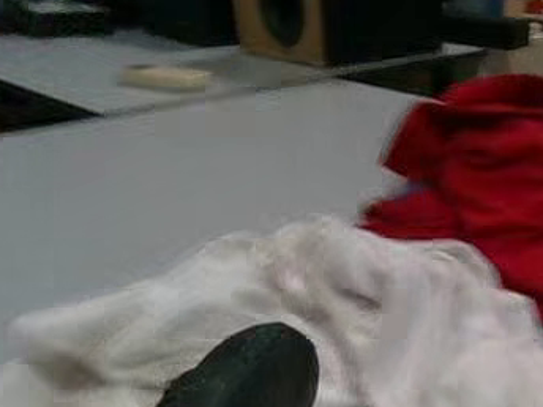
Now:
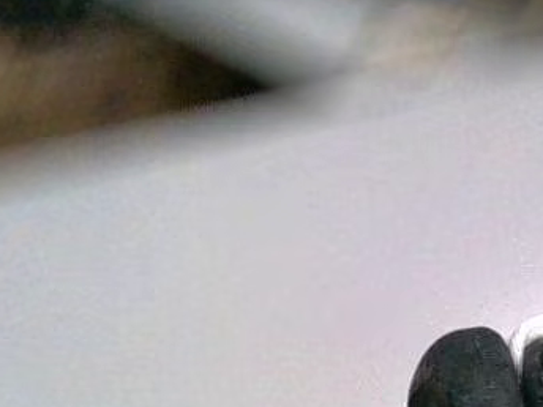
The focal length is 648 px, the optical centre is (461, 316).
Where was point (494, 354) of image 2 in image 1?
on the gripper
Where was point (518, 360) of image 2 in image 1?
on the gripper
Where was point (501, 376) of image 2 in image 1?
on the gripper
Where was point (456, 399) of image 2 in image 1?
on the gripper
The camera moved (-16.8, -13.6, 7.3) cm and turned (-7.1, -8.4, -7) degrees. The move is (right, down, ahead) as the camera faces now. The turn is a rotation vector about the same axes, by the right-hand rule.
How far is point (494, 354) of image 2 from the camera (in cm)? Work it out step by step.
In image 1: it moves with the camera, so can't triangulate
Estimated depth ~ 8.4 cm
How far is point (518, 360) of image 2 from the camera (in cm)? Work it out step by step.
In image 1: it moves with the camera, so can't triangulate
Estimated depth ~ 9.1 cm
